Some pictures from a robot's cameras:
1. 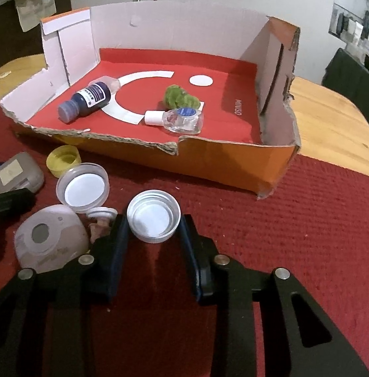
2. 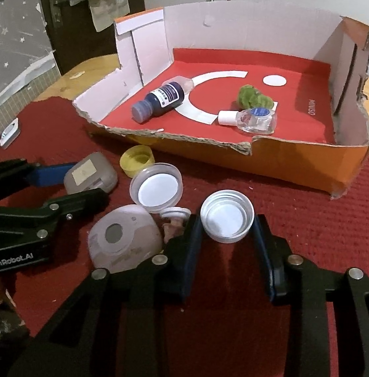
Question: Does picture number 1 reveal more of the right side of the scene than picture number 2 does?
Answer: Yes

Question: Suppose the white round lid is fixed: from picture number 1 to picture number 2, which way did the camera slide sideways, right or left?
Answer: Left

